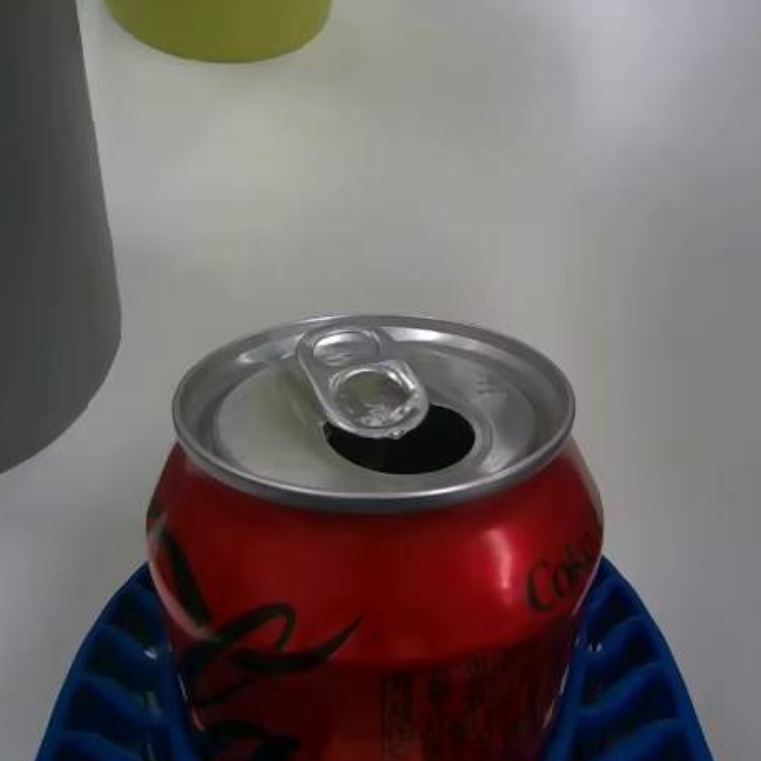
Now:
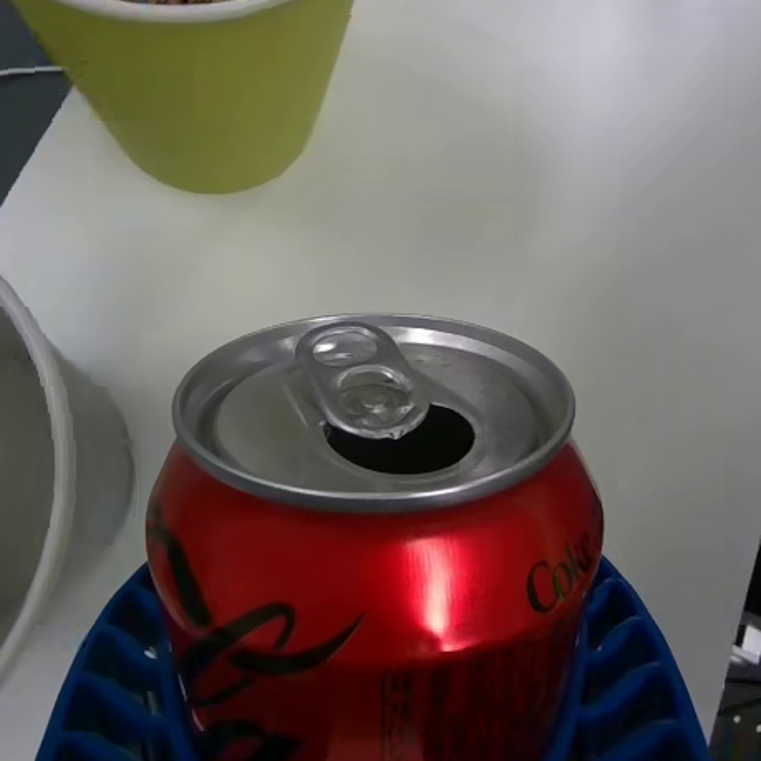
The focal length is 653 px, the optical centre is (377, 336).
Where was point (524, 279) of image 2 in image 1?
[575, 145]
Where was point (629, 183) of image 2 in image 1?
[662, 72]
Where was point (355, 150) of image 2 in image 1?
[373, 35]
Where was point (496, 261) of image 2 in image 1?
[541, 129]
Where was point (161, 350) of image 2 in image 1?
[161, 198]
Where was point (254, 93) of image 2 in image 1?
out of view
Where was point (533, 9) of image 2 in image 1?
out of view
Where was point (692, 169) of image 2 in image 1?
[722, 65]
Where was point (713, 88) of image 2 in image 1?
[721, 7]
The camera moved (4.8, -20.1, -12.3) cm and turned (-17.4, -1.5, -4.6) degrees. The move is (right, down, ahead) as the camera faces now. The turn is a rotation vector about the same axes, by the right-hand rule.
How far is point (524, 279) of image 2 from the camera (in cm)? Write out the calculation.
Match in image 1: (575, 145)
Lens distortion: small
Without the rotation = (575, 145) rotated by (17.4, 1.5, 4.6) degrees = (651, -81)
Shift in y = -81 - 279 = -360 px
Pixels from centre = -81 - 336 = -417 px
Depth = (focal length * move down - pixels from centre * move ahead) / shift = (653 * (-20.1) - (-417) * (-12.3)) / (-360) = (-13125.3 - 5129.1) / (-360) = -18254.4 / (-360) = 50.7 cm
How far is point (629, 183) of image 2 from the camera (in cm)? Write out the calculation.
Match in image 1: (662, 72)
Lens distortion: small
Without the rotation = (662, 72) rotated by (17.4, 1.5, 4.6) degrees = (774, -174)
Shift in y = -174 - 183 = -357 px
Pixels from centre = -174 - 336 = -510 px
Depth = (focal length * move down - pixels from centre * move ahead) / shift = (653 * (-20.1) - (-510) * (-12.3)) / (-357) = (-13125.3 - 6273) / (-357) = -19398.3 / (-357) = 54.3 cm
